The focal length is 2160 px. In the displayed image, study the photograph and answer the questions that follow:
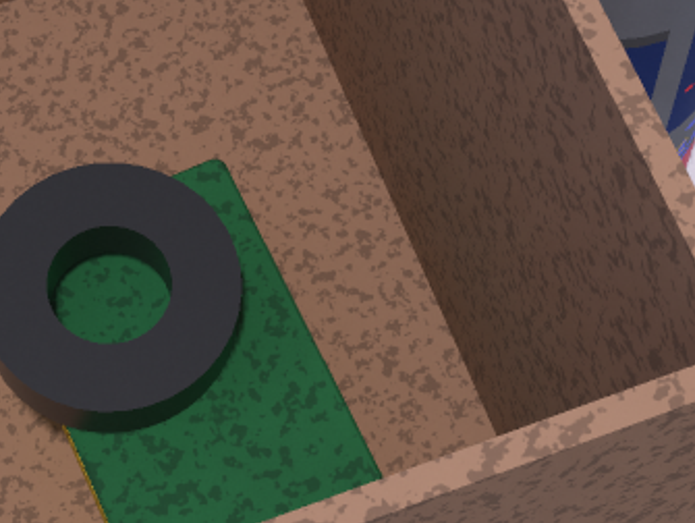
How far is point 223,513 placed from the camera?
1.788ft

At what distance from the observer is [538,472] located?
36.6 centimetres

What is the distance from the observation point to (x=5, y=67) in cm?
63.8

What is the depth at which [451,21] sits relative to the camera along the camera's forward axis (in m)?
0.48

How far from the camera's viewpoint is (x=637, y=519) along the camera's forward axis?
420 millimetres

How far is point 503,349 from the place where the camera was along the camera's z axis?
0.55 metres
